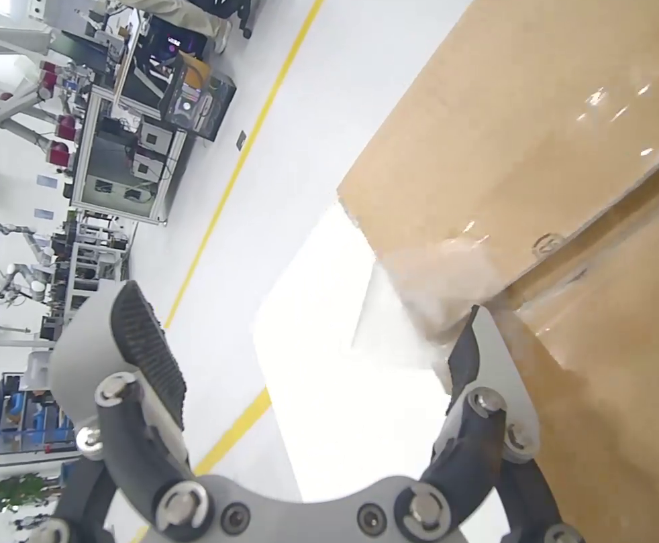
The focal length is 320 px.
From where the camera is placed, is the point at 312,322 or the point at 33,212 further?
the point at 33,212

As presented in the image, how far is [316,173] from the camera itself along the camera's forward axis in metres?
1.52

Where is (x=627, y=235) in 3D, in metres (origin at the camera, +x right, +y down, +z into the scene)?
(0.098, -0.012, 0.106)

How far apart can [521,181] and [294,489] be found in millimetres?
1548

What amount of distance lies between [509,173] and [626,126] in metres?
0.04

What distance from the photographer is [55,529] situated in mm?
58

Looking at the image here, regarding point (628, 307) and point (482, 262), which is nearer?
point (628, 307)

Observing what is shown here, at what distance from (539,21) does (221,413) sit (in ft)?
6.94

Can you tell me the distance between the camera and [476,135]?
14.7 cm

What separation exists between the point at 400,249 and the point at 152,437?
0.13 meters

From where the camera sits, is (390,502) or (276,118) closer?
(390,502)

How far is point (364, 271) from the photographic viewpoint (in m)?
0.40

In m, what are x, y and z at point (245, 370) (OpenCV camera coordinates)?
(-0.464, 0.551, 1.727)

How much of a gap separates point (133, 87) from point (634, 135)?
3.10 metres

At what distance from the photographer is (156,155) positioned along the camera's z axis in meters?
2.79

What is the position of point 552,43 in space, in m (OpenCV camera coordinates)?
(0.087, -0.089, 0.127)

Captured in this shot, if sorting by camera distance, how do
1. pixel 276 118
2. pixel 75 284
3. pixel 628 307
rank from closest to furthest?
pixel 628 307 → pixel 276 118 → pixel 75 284

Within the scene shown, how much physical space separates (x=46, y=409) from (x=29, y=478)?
3.708 feet

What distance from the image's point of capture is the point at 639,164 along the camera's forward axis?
0.10m

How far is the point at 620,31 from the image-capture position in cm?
11.0

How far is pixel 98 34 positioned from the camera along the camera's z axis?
233.7 centimetres

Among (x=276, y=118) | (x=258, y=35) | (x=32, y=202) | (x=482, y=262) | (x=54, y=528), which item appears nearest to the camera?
(x=54, y=528)

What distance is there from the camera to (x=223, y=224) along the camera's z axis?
2183mm
